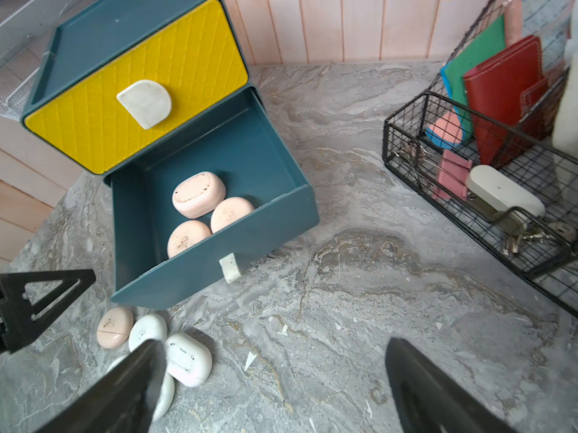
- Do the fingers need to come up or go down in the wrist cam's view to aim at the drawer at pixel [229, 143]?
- up
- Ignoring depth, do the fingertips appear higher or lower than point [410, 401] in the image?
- higher
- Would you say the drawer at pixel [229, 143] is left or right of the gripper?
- left
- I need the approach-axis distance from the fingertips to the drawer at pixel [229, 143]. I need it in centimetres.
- 26.1 centimeters
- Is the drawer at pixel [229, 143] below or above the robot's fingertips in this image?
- above
